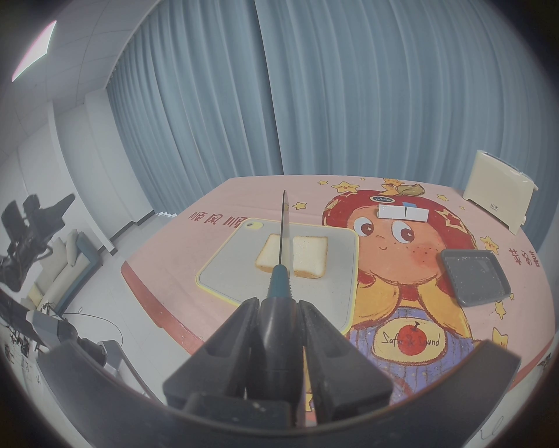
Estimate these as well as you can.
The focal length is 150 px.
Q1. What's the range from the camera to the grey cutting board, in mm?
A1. 240 millimetres

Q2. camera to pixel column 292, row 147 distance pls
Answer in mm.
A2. 962 millimetres

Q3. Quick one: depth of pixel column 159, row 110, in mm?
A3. 1117 millimetres

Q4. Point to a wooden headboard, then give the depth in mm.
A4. I can't see the wooden headboard here.

